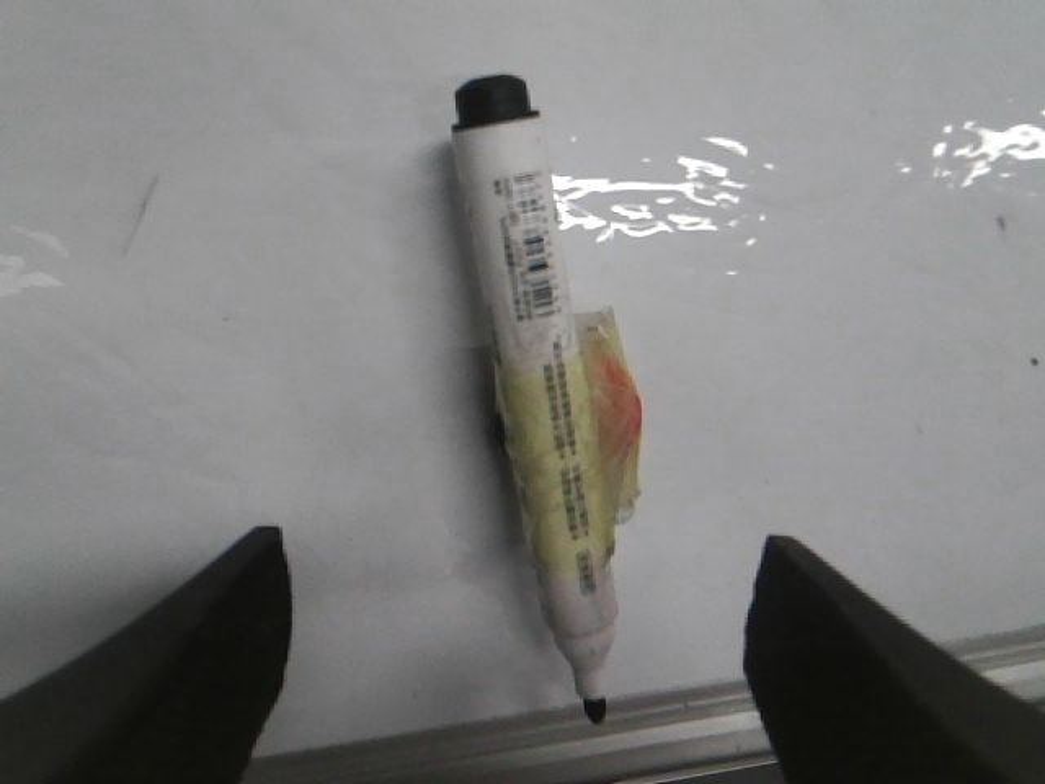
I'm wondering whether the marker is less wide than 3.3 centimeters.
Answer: Yes
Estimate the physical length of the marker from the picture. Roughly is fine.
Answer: ~13 centimeters
